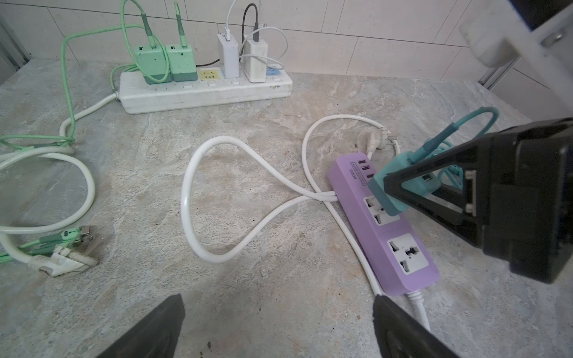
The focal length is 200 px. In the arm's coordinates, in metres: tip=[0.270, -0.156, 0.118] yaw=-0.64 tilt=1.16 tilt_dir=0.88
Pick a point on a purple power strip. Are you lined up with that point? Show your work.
Purple power strip: pixel (397, 254)
Where the gripper would land if lowered straight down: (260, 336)
Error right in the picture ≈ 0.133 m
Error up in the picture ≈ 0.062 m
Picture right, in the arm's axes = (cos(yaw), sin(yaw)) = (cos(-0.64), sin(-0.64)) = (0.802, -0.597)
Picture up, in the arm's axes = (-sin(yaw), cos(yaw)) = (0.597, 0.802)
Move = error right × picture right + error up × picture up = 0.133 × (0.802, -0.597) + 0.062 × (0.597, 0.802) = (0.144, -0.030) m
Target = tip + move = (0.270, -0.156) + (0.144, -0.030) = (0.414, -0.186) m
Length of the move = √(0.144² + (-0.030)²) = 0.147 m
Lined up (within 0.02 m)? 0.147 ≥ 0.02, so no
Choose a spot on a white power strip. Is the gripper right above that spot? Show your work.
White power strip: pixel (213, 90)
Where the gripper would land if lowered straight down: (260, 336)
Error right in the picture ≈ -0.101 m
Error up in the picture ≈ 0.333 m
Picture right, in the arm's axes = (cos(yaw), sin(yaw)) = (cos(-0.64), sin(-0.64)) = (0.802, -0.597)
Picture up, in the arm's axes = (-sin(yaw), cos(yaw)) = (0.597, 0.802)
Move = error right × picture right + error up × picture up = -0.101 × (0.802, -0.597) + 0.333 × (0.597, 0.802) = (0.118, 0.327) m
Target = tip + move = (0.270, -0.156) + (0.118, 0.327) = (0.388, 0.171) m
Length of the move = √(0.118² + 0.327²) = 0.348 m
Lined up (within 0.02 m)? 0.348 ≥ 0.02, so no
